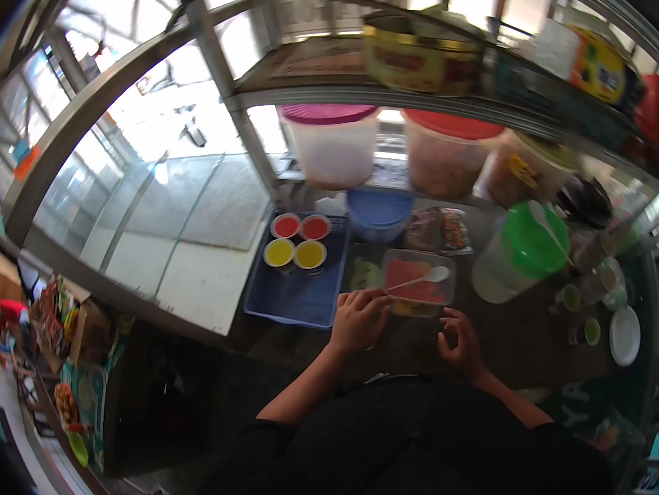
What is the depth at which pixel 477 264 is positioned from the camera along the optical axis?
62.6 cm

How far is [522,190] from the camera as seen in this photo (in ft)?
1.518

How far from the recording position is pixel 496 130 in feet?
1.134

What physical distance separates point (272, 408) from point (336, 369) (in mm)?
137

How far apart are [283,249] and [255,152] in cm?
24.6

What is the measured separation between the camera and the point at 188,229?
27.54 inches

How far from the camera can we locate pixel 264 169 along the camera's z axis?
547 mm

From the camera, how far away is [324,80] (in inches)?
13.55

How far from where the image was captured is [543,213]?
1.259ft

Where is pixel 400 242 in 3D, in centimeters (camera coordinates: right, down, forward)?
(19.2, -1.3, 68.5)

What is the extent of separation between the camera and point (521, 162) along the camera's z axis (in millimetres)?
393

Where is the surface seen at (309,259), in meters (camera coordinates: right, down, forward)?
(-0.047, 0.029, 0.624)

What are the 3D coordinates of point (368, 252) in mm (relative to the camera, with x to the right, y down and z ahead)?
(108, 14, 724)

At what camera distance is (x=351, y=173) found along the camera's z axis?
22.82 inches

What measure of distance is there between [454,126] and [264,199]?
523mm

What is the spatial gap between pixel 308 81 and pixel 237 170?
538mm

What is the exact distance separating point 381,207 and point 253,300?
1.218 ft

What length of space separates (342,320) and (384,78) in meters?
0.395
